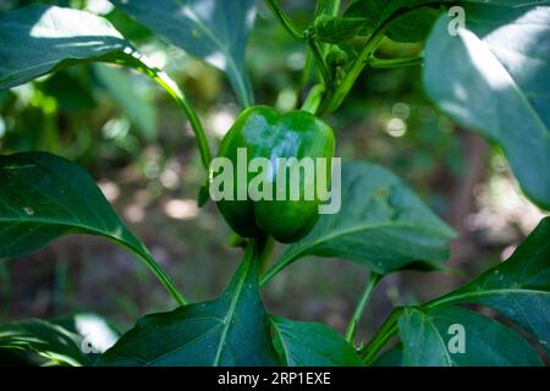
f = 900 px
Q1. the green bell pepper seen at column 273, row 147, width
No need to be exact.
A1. Close to 7 centimeters.

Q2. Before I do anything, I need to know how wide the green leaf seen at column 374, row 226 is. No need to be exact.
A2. 8 centimeters or so.

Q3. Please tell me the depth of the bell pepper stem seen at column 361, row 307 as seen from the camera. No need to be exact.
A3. The camera is 60 centimeters from the bell pepper stem seen at column 361, row 307.

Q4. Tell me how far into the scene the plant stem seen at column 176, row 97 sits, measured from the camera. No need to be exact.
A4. Roughly 57 centimeters.

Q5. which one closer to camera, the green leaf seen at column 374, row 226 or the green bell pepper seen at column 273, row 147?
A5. Should be the green bell pepper.

